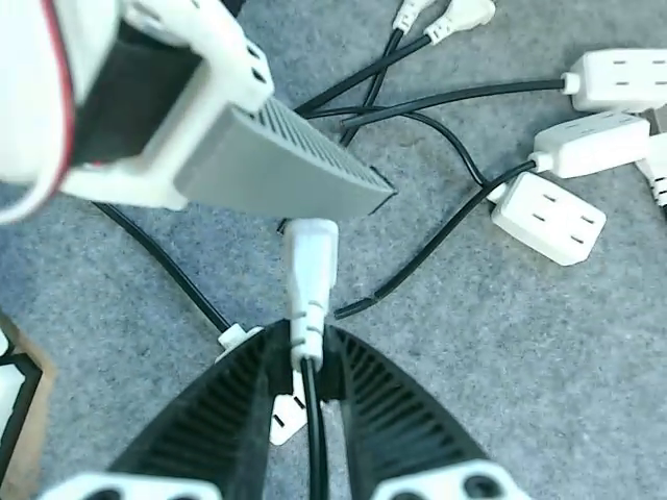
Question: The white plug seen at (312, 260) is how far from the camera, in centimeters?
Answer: About 12.9 cm.

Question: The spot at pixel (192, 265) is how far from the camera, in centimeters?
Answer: About 25.0 cm.

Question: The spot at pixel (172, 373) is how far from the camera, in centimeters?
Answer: About 24.0 cm.

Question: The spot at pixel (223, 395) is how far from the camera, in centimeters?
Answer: About 9.9 cm.

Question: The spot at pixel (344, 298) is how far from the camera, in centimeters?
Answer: About 25.4 cm.

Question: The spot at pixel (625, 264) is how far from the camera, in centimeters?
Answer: About 27.2 cm.

